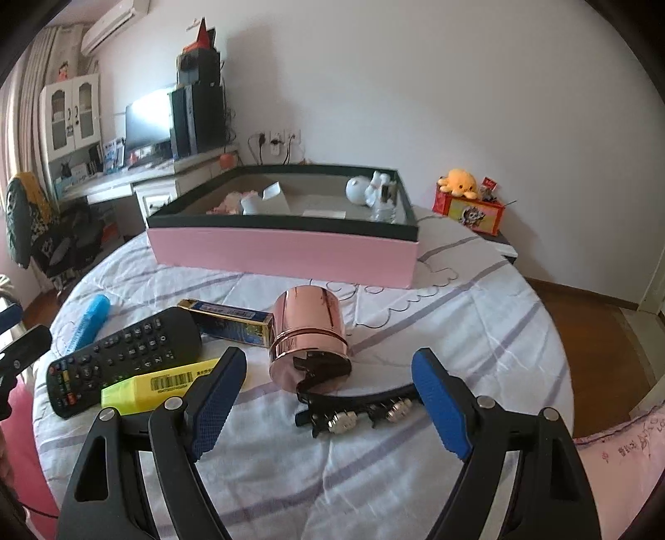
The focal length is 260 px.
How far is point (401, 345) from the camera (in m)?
0.17
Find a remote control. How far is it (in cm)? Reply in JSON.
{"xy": [165, 340], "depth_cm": 14.6}
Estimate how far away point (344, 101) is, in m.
1.02
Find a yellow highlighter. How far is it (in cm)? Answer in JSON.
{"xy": [141, 392], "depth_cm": 11.3}
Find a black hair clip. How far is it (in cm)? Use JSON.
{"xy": [328, 413], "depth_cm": 11.9}
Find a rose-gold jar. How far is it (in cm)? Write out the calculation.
Location: (308, 315)
Opposite edges: (274, 339), (344, 339)
Size in the image = 344 − 274 = 70 px
Physical size ≈ 3.7 cm
Depth = focal length × physical size ÷ size in the image = 260 × 3.7 ÷ 70 = 13.7 cm
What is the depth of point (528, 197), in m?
1.06
